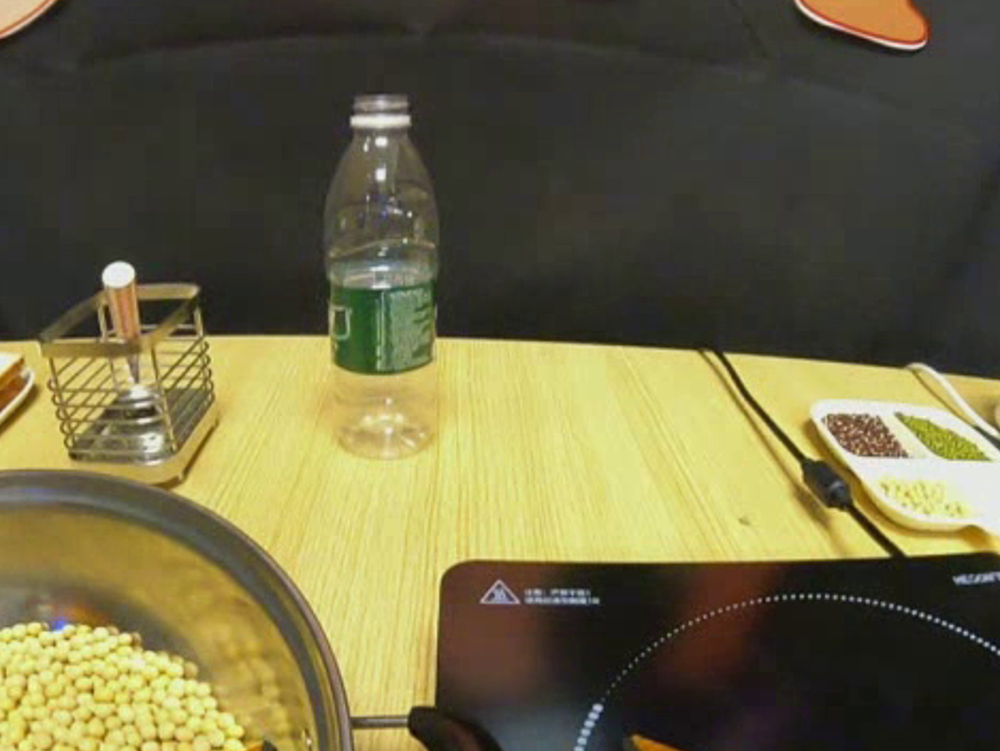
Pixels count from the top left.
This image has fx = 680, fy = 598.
Could you tell me whether the bottle @ column 382, row 190 would fit into a gap 4.7 centimetres wide? (Y/N)
=> N
Where along the depth axis is the bottle @ column 382, row 190, counting from the camera? I need it in cm.
=> 32.9 centimetres.
